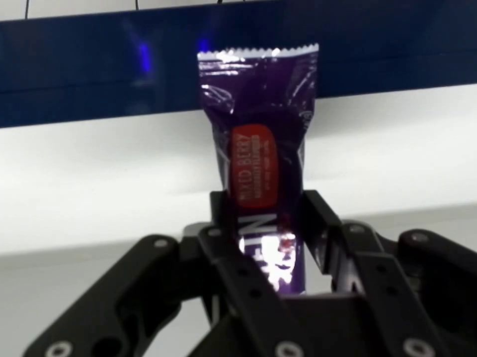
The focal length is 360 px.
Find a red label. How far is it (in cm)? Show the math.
Pixel: (253, 149)
Endpoints: (252, 124), (256, 208)
Size in pixels = √((256 - 252)² + (208 - 124)²) = 84 px
Actual size ≈ 3.5 cm
Depth = focal length · actual size / size in pixels = 360 · 3.5 / 84 = 15.0 cm
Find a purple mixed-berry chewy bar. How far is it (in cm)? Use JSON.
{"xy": [258, 82], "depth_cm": 14.1}
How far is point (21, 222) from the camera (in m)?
0.31
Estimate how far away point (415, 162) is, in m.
0.28
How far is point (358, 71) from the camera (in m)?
0.20
